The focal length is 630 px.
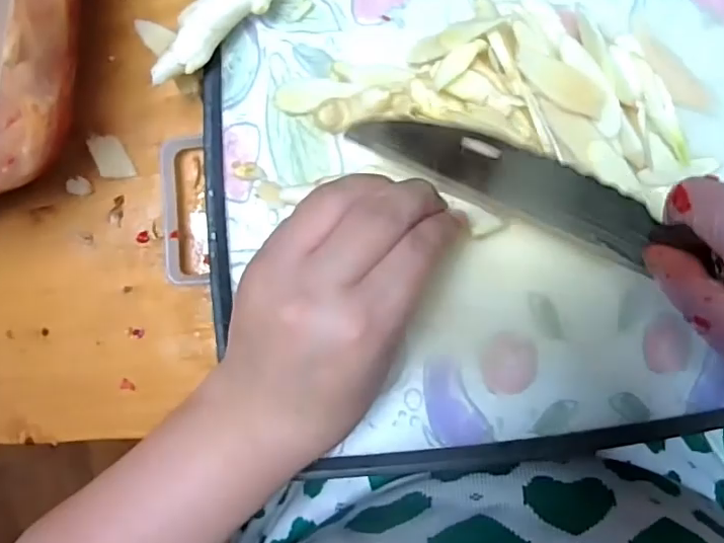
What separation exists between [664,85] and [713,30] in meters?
0.055

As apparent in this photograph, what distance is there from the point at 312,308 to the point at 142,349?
15.8 centimetres

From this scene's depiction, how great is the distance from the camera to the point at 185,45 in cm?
29.9

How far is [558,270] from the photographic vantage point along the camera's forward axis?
0.309 m

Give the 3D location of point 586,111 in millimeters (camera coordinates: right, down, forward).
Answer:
(108, -79, 287)

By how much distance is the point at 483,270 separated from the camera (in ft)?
1.028

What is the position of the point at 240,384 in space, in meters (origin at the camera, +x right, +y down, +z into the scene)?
(-0.052, 0.047, 0.258)

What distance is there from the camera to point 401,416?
31.9cm

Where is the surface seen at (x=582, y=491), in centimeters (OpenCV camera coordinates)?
(11.7, 12.2, 31.3)

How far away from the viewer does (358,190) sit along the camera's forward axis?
0.825ft

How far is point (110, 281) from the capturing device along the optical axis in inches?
13.52

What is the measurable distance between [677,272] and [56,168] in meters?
0.335

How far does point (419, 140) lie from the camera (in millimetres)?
292

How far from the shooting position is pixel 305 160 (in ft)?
1.045

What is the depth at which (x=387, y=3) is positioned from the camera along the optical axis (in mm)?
313
